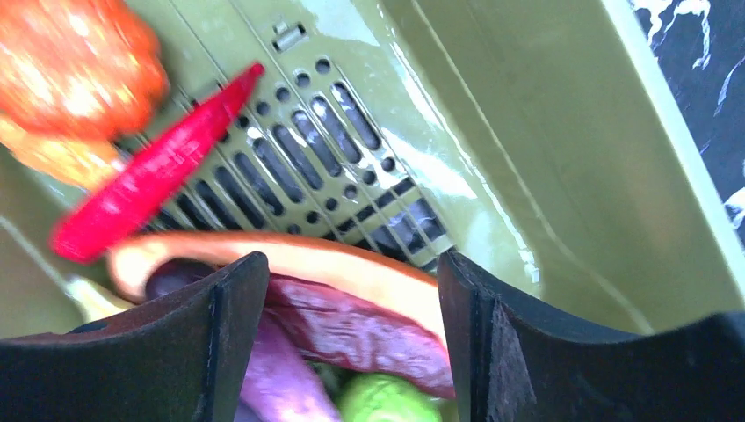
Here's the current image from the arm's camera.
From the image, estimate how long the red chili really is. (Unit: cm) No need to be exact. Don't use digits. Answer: fifteen centimetres
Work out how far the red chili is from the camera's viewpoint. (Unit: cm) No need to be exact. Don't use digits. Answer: twenty-one centimetres
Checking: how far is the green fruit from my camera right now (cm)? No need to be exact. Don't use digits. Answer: twenty-four centimetres
